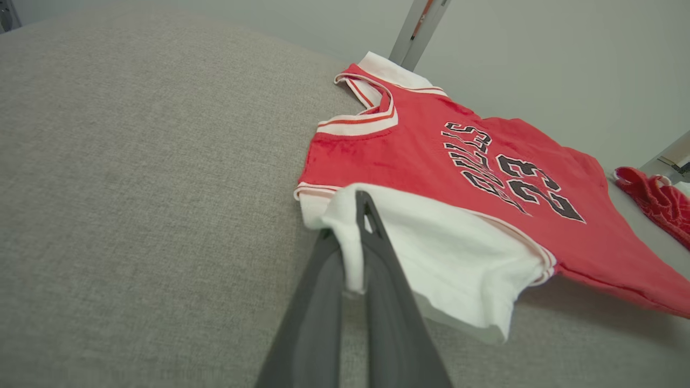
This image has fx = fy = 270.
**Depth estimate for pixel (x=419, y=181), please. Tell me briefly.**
8.7 in, roughly.

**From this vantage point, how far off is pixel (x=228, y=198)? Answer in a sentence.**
I'd say 6.7 in.

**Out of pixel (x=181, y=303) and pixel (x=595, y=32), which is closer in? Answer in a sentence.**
The closer one is pixel (x=181, y=303).

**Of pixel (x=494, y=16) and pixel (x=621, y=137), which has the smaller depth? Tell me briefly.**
pixel (x=494, y=16)

